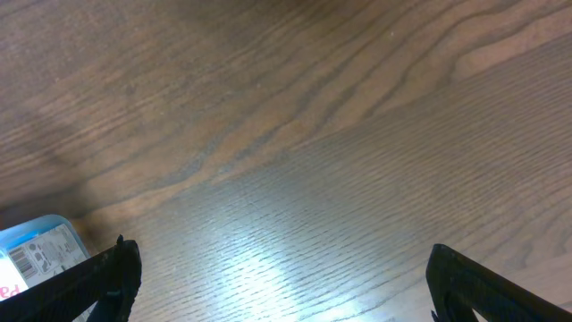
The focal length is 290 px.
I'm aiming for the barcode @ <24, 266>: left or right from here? That's left.
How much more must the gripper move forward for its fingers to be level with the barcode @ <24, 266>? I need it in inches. It's 3.3 in.
